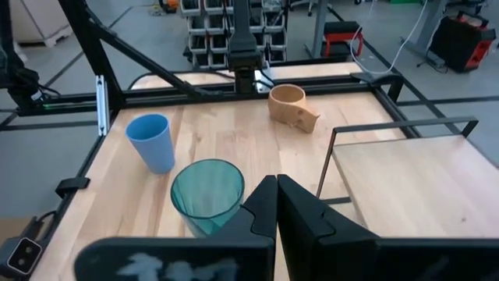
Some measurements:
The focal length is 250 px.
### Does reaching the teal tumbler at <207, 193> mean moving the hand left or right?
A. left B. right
A

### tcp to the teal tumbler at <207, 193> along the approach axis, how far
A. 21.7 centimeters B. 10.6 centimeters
A

